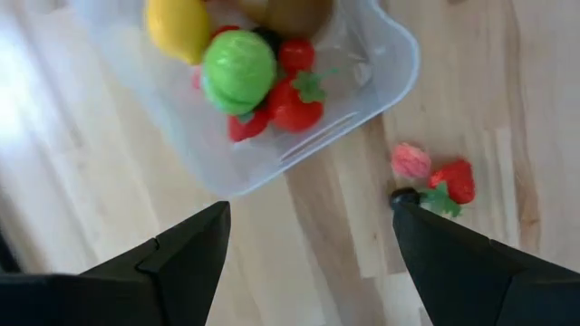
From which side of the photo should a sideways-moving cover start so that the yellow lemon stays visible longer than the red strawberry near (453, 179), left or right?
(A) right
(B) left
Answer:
(A) right
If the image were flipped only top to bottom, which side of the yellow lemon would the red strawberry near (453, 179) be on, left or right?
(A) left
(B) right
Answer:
(B) right
